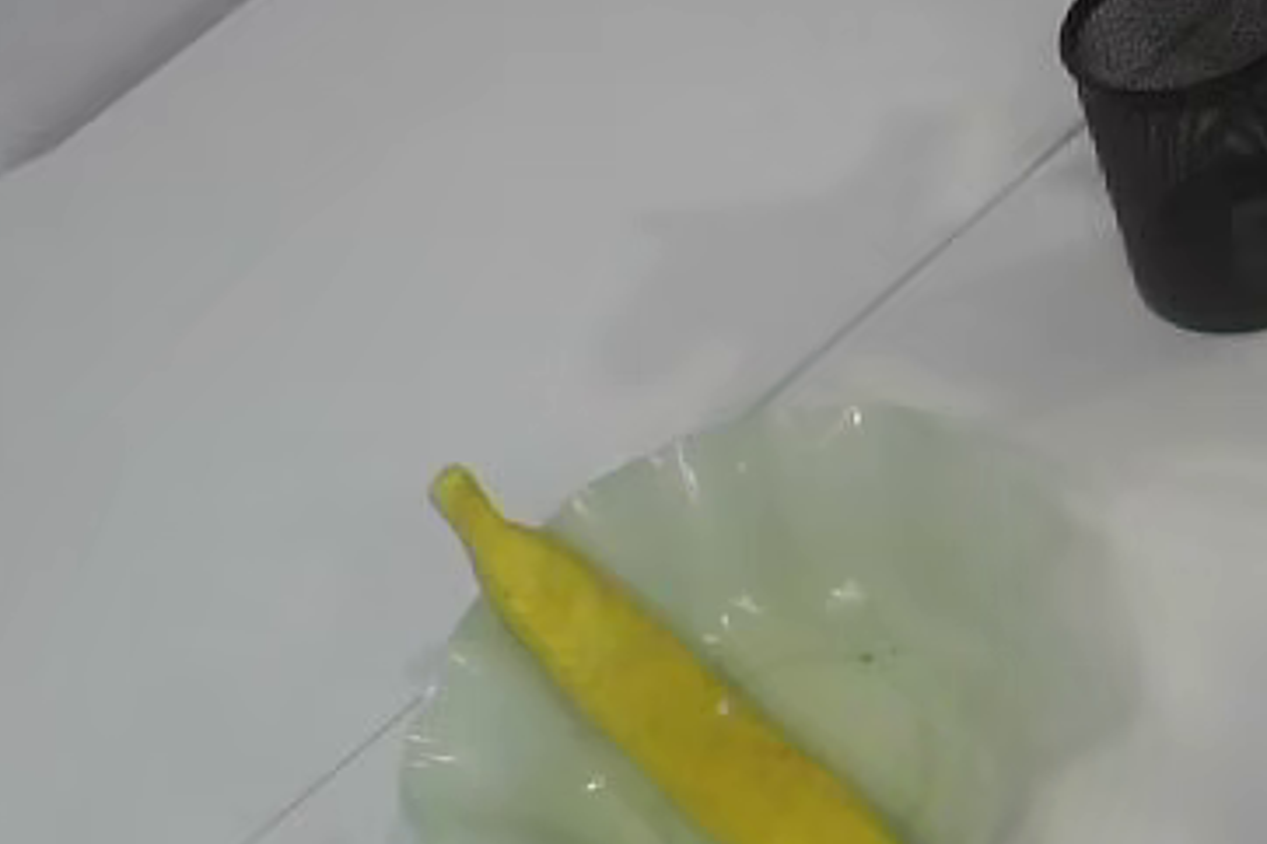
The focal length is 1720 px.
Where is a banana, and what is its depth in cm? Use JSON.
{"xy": [740, 779], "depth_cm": 50.7}
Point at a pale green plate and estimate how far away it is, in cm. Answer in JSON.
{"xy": [873, 569], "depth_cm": 56.4}
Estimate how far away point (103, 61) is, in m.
1.048
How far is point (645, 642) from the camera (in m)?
0.546
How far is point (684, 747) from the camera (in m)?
0.524
